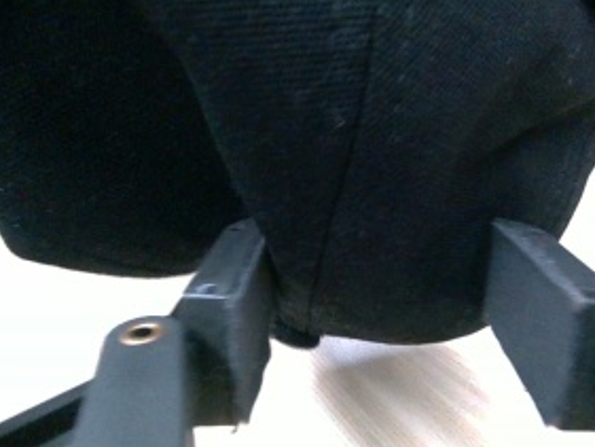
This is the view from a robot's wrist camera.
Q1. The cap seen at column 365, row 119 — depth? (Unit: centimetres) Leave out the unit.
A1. 9.3

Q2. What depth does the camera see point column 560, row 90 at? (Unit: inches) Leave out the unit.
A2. 3.4

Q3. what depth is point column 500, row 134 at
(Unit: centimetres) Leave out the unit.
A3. 8.2

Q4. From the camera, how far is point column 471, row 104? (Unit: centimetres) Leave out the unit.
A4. 9.3

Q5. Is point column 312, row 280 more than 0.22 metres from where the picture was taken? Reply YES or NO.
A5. NO

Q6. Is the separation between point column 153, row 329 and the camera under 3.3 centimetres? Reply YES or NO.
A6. NO

